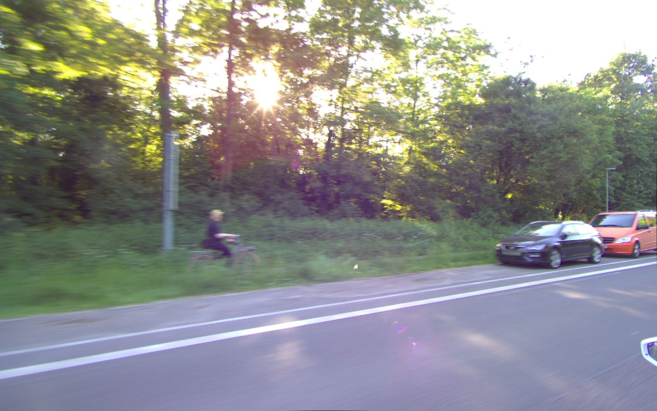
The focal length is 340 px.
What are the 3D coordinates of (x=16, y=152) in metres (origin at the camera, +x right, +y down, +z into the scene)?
(-12.27, -2.07, 13.14)

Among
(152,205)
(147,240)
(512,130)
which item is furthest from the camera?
(512,130)

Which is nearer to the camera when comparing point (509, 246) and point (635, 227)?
point (509, 246)

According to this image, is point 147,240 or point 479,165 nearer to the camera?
point 147,240

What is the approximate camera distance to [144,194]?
16.2 meters

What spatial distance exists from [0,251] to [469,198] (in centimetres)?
2442

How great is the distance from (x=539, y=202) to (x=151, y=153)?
3027 cm

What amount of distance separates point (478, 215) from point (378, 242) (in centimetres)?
908

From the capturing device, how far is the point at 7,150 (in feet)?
40.8

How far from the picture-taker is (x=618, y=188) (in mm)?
29446

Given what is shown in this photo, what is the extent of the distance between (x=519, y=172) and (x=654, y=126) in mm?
23231

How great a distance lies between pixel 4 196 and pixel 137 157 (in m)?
14.4

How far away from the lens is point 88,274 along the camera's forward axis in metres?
9.13

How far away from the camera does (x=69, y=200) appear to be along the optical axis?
53.5 ft

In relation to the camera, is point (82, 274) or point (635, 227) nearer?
point (82, 274)

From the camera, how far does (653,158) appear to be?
30.2 m

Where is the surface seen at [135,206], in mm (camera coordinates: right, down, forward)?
(-8408, -53, 14508)

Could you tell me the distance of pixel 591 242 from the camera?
38.7ft

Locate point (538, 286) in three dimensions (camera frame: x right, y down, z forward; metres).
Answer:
(4.41, 1.60, 7.17)

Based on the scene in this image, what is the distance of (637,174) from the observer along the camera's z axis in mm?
30024

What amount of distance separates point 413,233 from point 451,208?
5.86m

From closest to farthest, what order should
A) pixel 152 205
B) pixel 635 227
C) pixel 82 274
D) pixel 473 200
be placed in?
pixel 82 274
pixel 635 227
pixel 152 205
pixel 473 200

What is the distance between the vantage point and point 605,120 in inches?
1074
